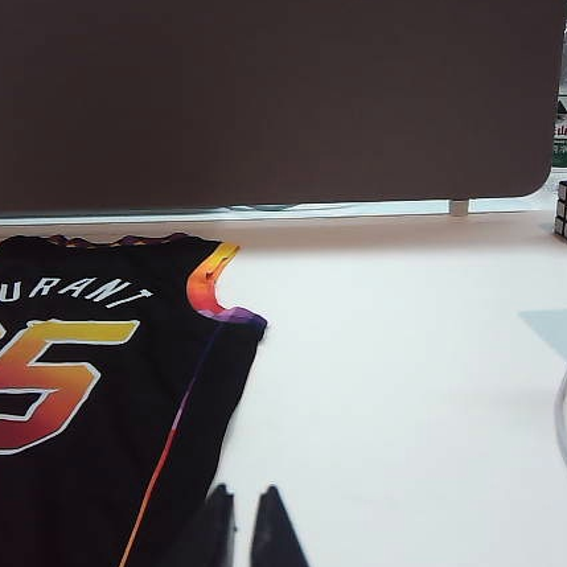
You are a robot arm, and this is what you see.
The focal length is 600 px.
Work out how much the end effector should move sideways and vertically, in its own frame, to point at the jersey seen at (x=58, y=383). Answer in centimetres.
17.6 cm to the left; 21.3 cm down

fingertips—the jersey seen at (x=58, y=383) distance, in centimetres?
about 38.3 cm

